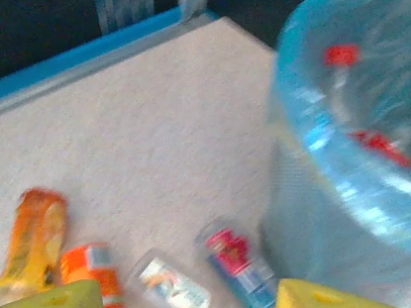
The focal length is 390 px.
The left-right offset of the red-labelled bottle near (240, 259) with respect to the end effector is 6 centimetres to the right.
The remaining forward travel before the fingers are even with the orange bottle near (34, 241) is 28 centimetres.
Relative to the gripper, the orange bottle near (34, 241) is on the left.
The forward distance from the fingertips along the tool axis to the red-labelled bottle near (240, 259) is 26 centimetres.
